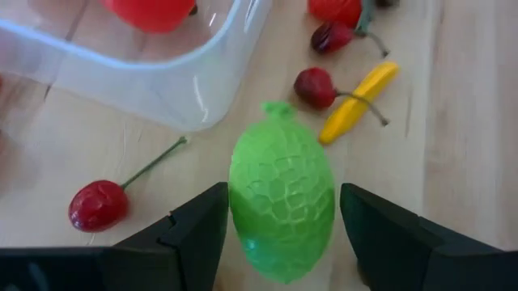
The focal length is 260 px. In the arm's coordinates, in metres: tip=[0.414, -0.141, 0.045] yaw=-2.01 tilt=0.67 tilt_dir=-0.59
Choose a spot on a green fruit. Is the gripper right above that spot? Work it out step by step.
Green fruit: at (281, 185)
Going straight down, the gripper lands at: (285, 194)
Offset right in the image ≈ -0.006 m
Offset up in the image ≈ 0.001 m
Image right, in the arm's axes = (cos(yaw), sin(yaw)) = (cos(-2.01), sin(-2.01)) = (-0.425, -0.905)
Image up, in the arm's axes = (-sin(yaw), cos(yaw)) = (0.905, -0.425)
Move = offset right * image right + offset up * image up = -0.006 * (-0.425, -0.905) + 0.001 * (0.905, -0.425) = (0.003, 0.005) m
New position = tip + move = (0.414, -0.141) + (0.003, 0.005) = (0.417, -0.136) m
Length of the move = sqrt(0.003^2 + 0.005^2) = 0.006 m
Lined up (within 0.02 m)? 0.006 < 0.02, so yes
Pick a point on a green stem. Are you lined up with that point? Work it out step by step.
Green stem: at (182, 141)
Going straight down, the gripper lands at: (285, 194)
Offset right in the image ≈ -0.051 m
Offset up in the image ≈ 0.033 m
Image right, in the arm's axes = (cos(yaw), sin(yaw)) = (cos(-2.01), sin(-2.01)) = (-0.425, -0.905)
Image up, in the arm's axes = (-sin(yaw), cos(yaw)) = (0.905, -0.425)
Move = offset right * image right + offset up * image up = -0.051 * (-0.425, -0.905) + 0.033 * (0.905, -0.425) = (0.052, 0.032) m
New position = tip + move = (0.414, -0.141) + (0.052, 0.032) = (0.466, -0.109) m
Length of the move = sqrt(0.052^2 + 0.032^2) = 0.061 m
Lined up (within 0.02 m)? 0.061 >= 0.02, so no
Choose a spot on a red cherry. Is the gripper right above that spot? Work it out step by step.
Red cherry: at (98, 208)
Going straight down, the gripper lands at: (285, 194)
Offset right in the image ≈ -0.083 m
Offset up in the image ≈ -0.005 m
Image right, in the arm's axes = (cos(yaw), sin(yaw)) = (cos(-2.01), sin(-2.01)) = (-0.425, -0.905)
Image up, in the arm's axes = (-sin(yaw), cos(yaw)) = (0.905, -0.425)
Move = offset right * image right + offset up * image up = -0.083 * (-0.425, -0.905) + (-0.005) * (0.905, -0.425) = (0.031, 0.077) m
New position = tip + move = (0.414, -0.141) + (0.031, 0.077) = (0.445, -0.064) m
Length of the move = sqrt(0.031^2 + 0.077^2) = 0.083 m
Lined up (within 0.02 m)? 0.083 >= 0.02, so no
